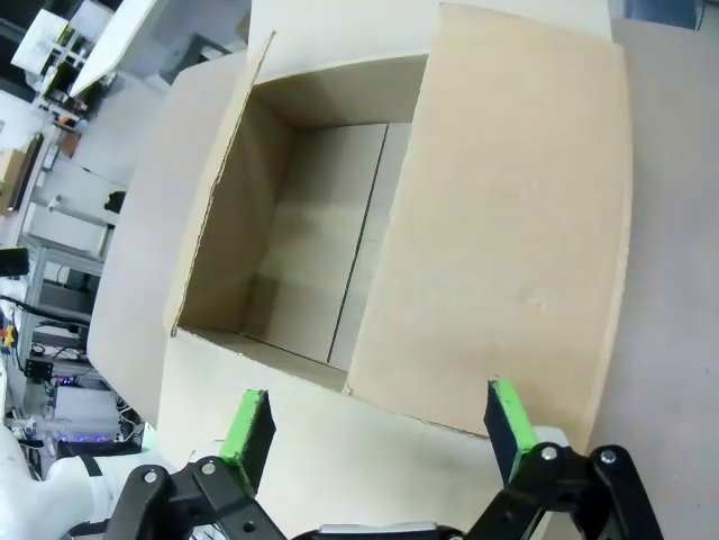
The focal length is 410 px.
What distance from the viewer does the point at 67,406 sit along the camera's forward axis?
63.44 inches

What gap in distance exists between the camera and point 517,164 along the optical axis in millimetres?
186

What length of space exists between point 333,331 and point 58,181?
4679 mm

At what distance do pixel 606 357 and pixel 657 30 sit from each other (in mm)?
338

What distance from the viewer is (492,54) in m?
0.20

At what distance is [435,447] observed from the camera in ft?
0.67

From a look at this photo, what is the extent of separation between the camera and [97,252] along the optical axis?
234.6cm

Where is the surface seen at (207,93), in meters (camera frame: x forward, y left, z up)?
(0.593, 0.254, 0.307)

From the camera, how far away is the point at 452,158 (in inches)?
7.65

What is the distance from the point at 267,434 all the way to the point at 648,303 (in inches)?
10.54

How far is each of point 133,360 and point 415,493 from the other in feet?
1.64

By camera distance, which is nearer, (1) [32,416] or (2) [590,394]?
(2) [590,394]

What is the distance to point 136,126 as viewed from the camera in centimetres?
257.6

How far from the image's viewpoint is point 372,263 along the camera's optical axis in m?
0.36

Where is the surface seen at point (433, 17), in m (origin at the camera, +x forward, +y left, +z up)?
(0.260, -0.055, 0.198)

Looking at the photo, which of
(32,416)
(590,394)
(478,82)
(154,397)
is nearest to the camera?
(590,394)

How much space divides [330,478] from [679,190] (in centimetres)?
32.9

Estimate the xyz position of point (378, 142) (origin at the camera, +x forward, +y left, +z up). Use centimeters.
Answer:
(38.9, -1.7, 13.7)

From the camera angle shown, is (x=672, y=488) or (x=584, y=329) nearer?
(x=584, y=329)

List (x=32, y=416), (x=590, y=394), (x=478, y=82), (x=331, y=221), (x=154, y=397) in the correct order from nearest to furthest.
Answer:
(x=590, y=394) → (x=478, y=82) → (x=331, y=221) → (x=154, y=397) → (x=32, y=416)

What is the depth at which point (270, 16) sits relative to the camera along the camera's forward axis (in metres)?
0.34

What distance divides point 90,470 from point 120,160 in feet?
9.14

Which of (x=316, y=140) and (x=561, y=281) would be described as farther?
(x=316, y=140)
